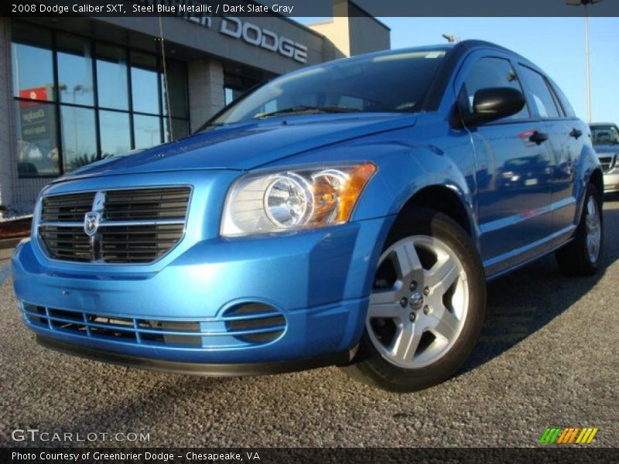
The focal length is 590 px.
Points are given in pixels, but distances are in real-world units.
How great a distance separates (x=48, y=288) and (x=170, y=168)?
72cm

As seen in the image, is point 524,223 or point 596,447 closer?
point 596,447

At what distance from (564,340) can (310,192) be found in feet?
6.15

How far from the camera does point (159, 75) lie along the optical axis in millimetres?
16266

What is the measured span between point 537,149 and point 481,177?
894mm

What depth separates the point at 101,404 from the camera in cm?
257

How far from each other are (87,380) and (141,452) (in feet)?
2.94

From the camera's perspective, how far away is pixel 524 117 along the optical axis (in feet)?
12.5

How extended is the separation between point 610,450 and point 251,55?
55.2ft

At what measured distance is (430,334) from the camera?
2.69m

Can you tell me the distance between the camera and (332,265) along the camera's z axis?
2115 millimetres

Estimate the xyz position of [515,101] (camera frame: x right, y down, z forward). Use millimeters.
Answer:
(1060, -670, 3051)

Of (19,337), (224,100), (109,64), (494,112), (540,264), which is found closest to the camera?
(494,112)

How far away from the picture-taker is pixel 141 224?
2.23 metres

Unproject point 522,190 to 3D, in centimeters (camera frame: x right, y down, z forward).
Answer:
(125, -24, 349)

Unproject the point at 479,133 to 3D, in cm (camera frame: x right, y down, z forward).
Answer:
(91, -53, 316)

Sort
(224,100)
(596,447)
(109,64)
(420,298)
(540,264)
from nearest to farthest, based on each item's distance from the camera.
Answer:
(596,447) → (420,298) → (540,264) → (109,64) → (224,100)

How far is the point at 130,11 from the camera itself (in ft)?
44.1

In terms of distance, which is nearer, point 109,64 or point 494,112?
point 494,112

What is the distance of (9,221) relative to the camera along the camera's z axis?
357 inches

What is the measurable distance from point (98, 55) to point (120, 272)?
1363 centimetres

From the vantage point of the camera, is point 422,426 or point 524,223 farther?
point 524,223

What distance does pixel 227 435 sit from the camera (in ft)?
7.29
